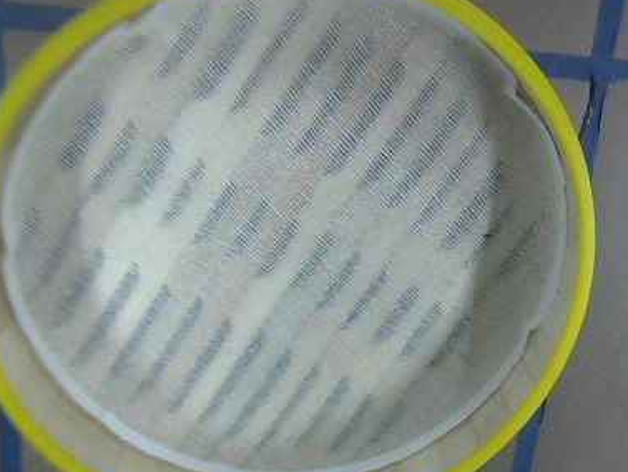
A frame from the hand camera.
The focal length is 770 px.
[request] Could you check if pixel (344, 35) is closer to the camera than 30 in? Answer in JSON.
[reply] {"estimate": true}
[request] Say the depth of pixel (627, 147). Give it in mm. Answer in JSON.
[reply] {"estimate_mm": 319}
